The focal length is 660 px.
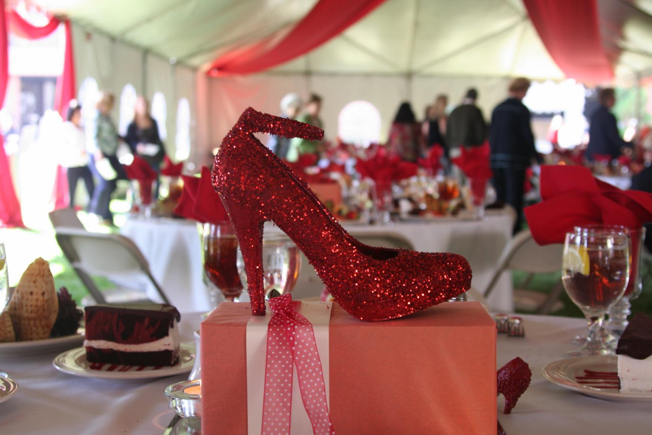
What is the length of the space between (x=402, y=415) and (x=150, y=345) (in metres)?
0.42

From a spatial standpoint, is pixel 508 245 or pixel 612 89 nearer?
pixel 508 245

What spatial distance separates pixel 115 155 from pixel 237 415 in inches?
295

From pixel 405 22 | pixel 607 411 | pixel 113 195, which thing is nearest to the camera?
pixel 607 411

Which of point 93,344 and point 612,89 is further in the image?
point 612,89

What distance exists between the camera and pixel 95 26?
345 inches

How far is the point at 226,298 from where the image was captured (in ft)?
3.65

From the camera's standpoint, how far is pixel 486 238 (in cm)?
298

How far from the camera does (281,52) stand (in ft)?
28.7

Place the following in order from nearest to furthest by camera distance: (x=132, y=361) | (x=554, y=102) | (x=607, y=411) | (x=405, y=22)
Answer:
(x=607, y=411) → (x=132, y=361) → (x=405, y=22) → (x=554, y=102)

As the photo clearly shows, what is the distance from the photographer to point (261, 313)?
0.66 metres

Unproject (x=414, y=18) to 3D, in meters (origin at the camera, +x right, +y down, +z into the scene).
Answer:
(1.62, -3.64, 12.16)

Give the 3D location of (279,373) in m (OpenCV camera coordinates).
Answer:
(-0.04, 0.14, 0.62)

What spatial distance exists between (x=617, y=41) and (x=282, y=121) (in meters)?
9.08

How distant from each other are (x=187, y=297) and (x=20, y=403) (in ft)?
6.48

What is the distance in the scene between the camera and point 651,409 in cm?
76

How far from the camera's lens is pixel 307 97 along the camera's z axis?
15.5 metres

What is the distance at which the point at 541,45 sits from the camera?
12961 millimetres

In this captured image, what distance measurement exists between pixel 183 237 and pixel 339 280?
6.91 ft

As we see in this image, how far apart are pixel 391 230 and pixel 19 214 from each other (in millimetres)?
5845

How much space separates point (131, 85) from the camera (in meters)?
10.5

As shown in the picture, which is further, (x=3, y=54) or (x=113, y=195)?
(x=113, y=195)

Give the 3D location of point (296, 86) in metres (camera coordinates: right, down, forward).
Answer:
(-0.68, -3.07, 15.59)
